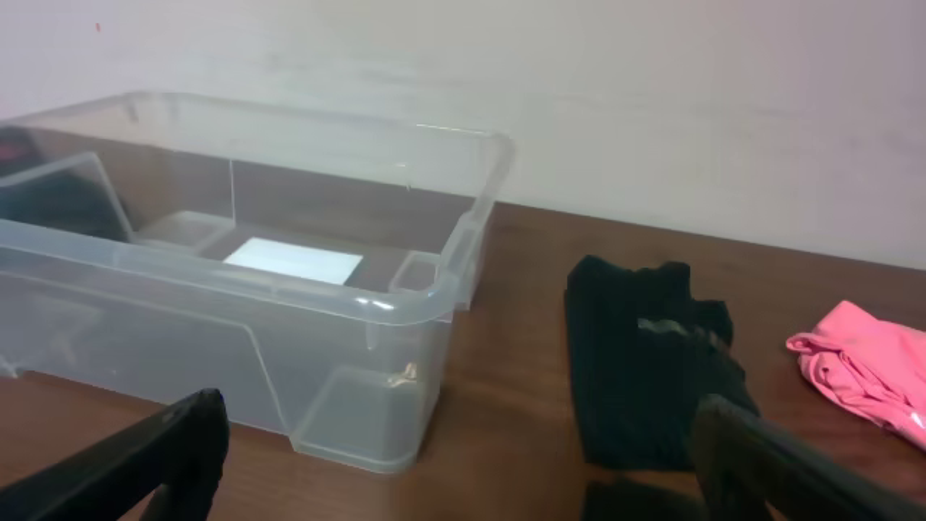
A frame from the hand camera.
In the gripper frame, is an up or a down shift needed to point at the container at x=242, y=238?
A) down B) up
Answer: A)
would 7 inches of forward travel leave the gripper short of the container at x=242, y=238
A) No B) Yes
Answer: B)
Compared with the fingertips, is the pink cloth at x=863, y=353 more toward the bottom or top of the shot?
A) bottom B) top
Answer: B)
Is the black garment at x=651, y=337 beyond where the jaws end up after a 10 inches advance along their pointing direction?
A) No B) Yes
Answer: A)
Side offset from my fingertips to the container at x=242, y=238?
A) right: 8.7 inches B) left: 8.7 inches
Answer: B)
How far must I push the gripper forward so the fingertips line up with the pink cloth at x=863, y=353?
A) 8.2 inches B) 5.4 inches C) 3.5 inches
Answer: A)
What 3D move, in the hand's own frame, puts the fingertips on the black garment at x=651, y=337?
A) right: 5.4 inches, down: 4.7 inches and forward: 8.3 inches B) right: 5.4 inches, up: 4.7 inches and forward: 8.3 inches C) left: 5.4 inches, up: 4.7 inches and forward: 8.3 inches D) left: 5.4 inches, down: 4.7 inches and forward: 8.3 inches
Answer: A)
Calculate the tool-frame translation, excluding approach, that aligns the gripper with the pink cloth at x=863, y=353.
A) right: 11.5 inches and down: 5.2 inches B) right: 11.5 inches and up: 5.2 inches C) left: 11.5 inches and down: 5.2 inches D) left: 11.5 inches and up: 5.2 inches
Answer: A)
